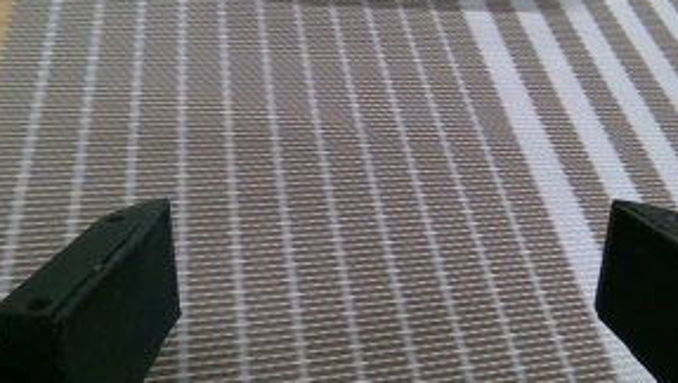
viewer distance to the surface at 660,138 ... 17 centimetres
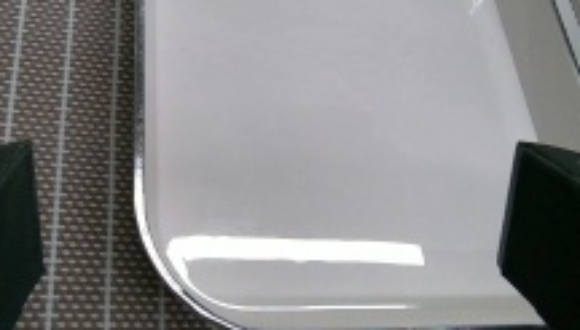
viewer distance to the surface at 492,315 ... 18 centimetres
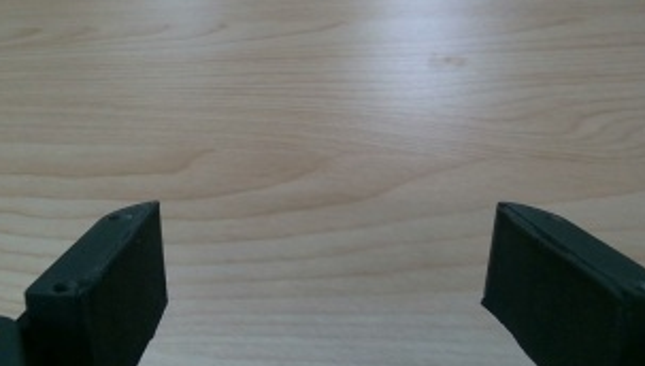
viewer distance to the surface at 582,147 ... 18 centimetres
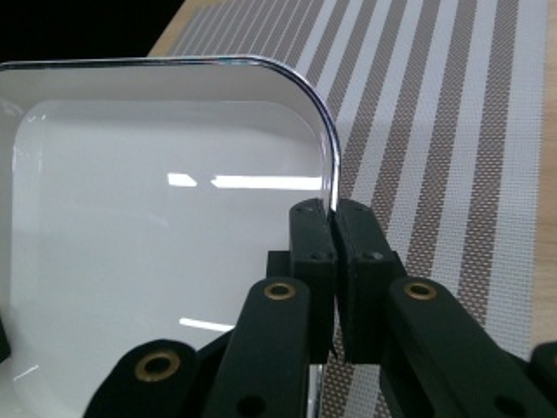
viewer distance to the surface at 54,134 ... 17 centimetres
